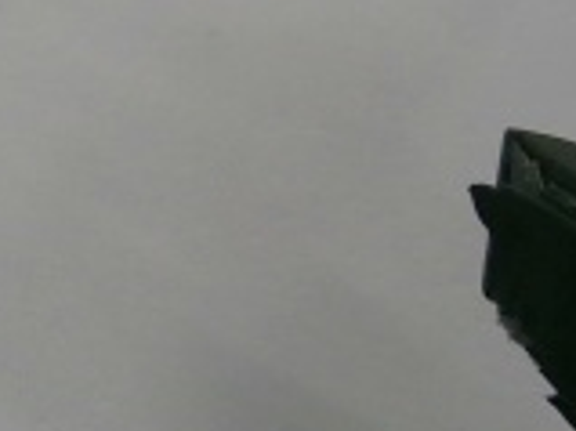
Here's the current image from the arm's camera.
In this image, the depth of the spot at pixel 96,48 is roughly twenty centimetres.
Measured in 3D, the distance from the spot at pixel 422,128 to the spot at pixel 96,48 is eight centimetres.
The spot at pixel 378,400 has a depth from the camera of sixteen centimetres.
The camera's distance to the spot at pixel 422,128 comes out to nineteen centimetres.
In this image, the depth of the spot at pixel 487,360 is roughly sixteen centimetres.
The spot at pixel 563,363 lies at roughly nine centimetres from the camera.
